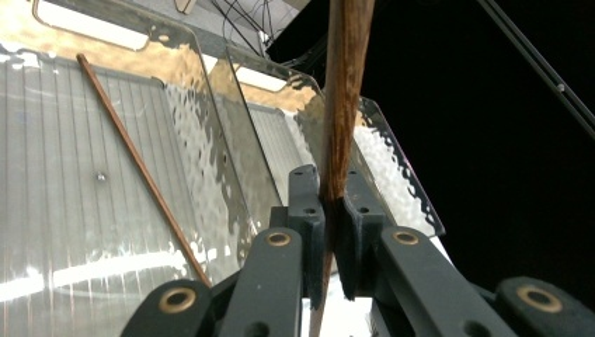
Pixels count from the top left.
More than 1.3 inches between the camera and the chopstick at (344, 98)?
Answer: Yes.
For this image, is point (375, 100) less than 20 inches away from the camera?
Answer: No.
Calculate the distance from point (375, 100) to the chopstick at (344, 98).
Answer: 53.9 inches.
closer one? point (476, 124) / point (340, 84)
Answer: Point (340, 84).
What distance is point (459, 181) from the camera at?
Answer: 45.1 inches.
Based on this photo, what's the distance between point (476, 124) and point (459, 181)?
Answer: 8.6 inches.
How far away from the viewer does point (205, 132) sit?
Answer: 11.0 inches.
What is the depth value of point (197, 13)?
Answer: 69.4 inches.
